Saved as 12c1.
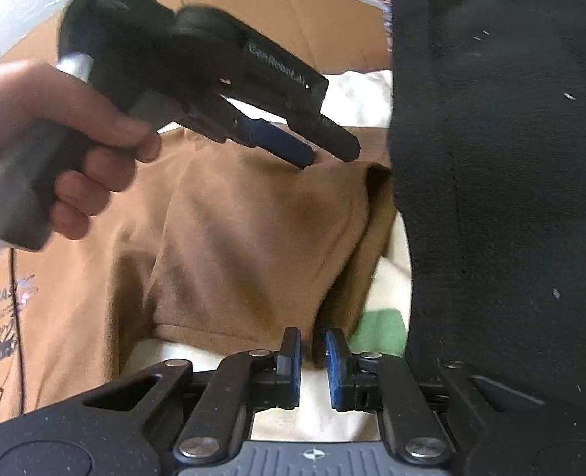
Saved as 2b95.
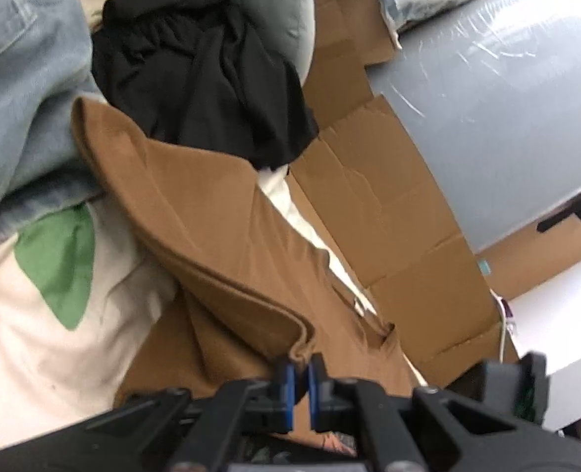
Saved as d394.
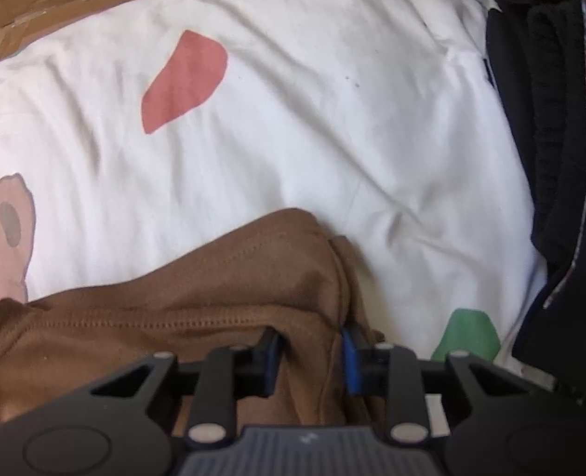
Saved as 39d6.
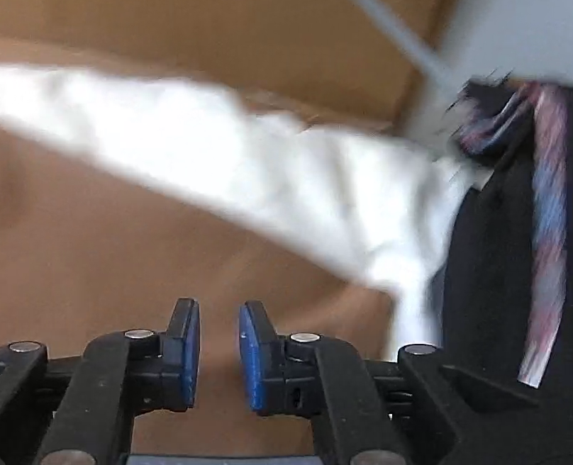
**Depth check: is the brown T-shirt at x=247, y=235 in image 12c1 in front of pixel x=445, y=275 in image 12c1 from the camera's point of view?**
No.

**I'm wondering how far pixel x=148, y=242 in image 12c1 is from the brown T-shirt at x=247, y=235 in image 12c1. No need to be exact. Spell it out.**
Ninety millimetres.

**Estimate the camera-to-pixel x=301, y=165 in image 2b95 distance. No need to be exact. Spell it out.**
Six hundred fifty-nine millimetres.

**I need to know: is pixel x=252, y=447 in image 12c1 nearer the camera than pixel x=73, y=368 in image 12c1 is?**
Yes.

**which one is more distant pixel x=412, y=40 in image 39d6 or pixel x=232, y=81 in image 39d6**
Pixel x=232, y=81 in image 39d6.

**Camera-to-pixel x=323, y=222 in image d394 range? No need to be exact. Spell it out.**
One hundred ninety millimetres.

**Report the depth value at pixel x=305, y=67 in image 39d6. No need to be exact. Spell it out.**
Two hundred eighty-four millimetres.

